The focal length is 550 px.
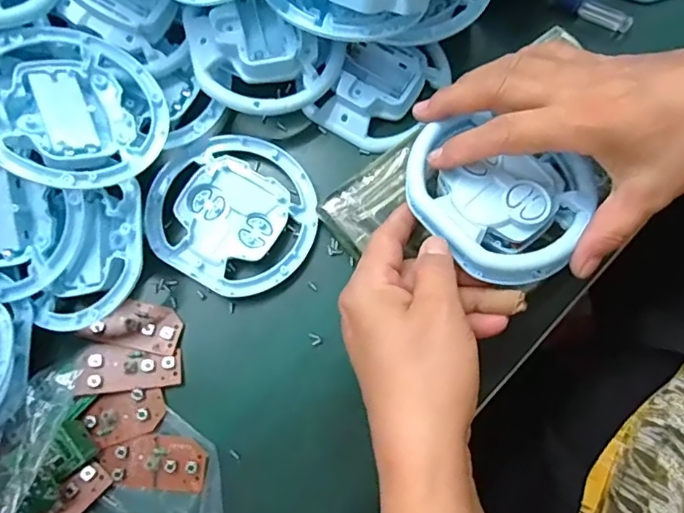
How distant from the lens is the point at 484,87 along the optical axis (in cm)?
28.5

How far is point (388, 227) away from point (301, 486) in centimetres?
16.0

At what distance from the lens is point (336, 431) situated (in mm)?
330

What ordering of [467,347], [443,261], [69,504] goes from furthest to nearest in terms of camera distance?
[69,504], [443,261], [467,347]

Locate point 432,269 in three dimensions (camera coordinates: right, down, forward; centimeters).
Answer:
(4.5, 0.7, 27.0)

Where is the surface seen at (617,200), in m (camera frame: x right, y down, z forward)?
(0.138, -0.028, 0.274)

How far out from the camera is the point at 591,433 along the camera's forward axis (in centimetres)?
36.0

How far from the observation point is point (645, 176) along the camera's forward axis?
26.3 cm

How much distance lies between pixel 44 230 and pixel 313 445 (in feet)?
0.676

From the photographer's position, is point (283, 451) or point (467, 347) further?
point (283, 451)

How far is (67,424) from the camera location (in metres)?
0.318

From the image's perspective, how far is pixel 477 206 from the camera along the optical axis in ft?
0.984

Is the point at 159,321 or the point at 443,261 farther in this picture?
the point at 159,321

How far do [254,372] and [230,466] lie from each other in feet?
0.183

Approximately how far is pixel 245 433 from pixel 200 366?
49 millimetres

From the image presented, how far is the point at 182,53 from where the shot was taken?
0.353m

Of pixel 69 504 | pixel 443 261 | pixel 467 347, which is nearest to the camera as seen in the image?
pixel 467 347

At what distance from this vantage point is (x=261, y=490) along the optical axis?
319 mm

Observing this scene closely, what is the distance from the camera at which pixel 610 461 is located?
336 mm

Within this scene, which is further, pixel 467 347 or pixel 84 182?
pixel 84 182

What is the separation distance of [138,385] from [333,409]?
11.8cm

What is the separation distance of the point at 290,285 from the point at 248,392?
70 mm

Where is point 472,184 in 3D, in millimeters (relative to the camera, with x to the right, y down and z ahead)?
(73, -40, 304)
